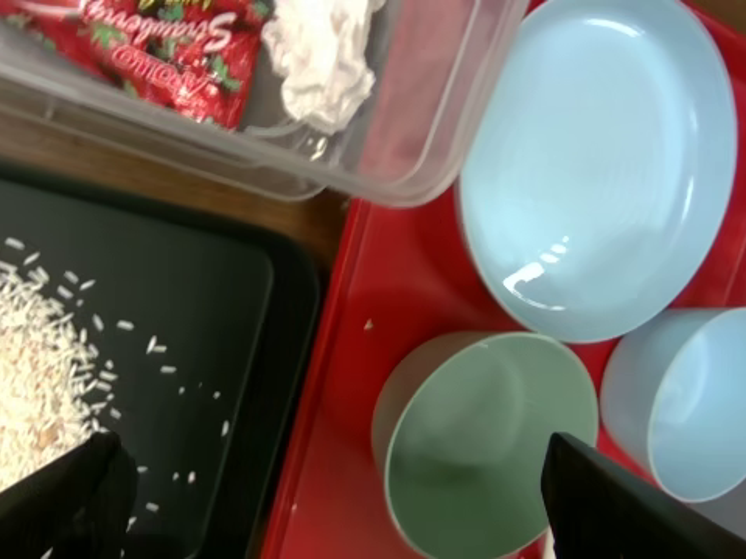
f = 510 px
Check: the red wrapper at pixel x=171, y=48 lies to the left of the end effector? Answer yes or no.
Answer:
yes
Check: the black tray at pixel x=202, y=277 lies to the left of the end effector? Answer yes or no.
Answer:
yes
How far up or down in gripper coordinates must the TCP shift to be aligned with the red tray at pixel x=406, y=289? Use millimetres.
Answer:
down by 45
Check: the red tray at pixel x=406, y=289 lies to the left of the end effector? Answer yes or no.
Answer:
no
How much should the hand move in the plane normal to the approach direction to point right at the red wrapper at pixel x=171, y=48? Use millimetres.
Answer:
left by 64, then up by 68
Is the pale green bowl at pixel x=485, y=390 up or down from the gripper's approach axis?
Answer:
down
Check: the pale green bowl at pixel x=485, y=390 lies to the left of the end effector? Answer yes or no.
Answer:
no
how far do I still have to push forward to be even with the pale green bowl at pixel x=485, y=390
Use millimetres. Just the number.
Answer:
155
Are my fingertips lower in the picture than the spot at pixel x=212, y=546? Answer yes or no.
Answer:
no
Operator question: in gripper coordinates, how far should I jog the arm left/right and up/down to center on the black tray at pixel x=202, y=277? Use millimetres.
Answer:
left by 60, then down by 25
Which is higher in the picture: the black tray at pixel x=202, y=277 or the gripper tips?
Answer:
the black tray at pixel x=202, y=277
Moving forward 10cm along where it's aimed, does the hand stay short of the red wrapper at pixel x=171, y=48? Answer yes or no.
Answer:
yes
